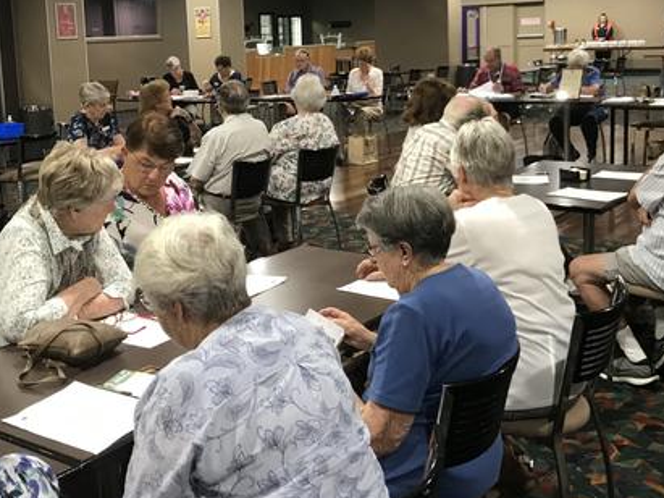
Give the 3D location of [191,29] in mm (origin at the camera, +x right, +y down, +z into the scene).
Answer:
(-2470, -3852, 16243)

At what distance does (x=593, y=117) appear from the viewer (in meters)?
10.6

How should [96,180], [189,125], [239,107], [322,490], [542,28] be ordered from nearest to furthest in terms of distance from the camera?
[322,490] → [96,180] → [239,107] → [189,125] → [542,28]

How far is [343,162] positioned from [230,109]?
5206mm

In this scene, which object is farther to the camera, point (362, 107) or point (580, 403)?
point (362, 107)

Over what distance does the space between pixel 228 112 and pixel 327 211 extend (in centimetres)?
229

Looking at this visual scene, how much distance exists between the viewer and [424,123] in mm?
5850

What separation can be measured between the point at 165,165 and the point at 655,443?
2.37 meters

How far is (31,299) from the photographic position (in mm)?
2833

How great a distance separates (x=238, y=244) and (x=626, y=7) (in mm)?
26992

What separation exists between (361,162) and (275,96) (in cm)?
165

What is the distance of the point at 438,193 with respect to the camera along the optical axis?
2.54 m

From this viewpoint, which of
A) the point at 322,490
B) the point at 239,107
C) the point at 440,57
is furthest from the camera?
the point at 440,57

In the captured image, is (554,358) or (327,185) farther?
(327,185)

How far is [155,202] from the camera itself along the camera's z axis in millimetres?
4136

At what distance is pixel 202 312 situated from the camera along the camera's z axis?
5.90 ft

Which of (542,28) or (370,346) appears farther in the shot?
(542,28)

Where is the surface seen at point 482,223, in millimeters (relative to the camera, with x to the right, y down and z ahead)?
(482, -81, 3048)

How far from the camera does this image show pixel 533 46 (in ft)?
93.1

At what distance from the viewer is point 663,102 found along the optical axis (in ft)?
31.0

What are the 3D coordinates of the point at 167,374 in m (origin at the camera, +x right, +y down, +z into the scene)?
(-0.29, 0.22, 1.64)

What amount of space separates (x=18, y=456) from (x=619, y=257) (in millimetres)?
3549

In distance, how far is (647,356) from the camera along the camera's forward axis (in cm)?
474
